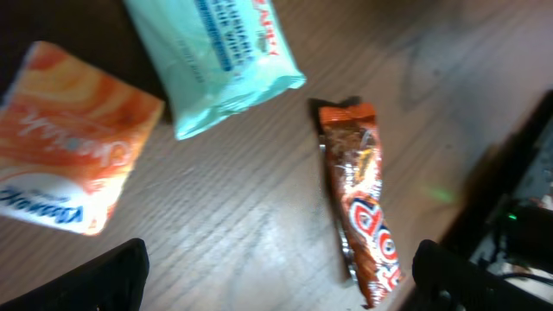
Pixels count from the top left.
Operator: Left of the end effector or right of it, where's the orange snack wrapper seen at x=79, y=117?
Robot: Left
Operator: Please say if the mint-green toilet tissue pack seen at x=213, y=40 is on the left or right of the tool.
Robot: Left
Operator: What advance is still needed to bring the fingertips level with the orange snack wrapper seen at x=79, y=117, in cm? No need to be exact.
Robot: 4 cm
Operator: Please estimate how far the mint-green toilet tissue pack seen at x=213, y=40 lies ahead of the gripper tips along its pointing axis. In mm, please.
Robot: 78 mm
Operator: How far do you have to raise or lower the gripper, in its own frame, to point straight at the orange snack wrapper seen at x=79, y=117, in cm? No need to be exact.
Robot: 4 cm up
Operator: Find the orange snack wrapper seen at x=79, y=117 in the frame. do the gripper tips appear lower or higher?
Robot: Lower
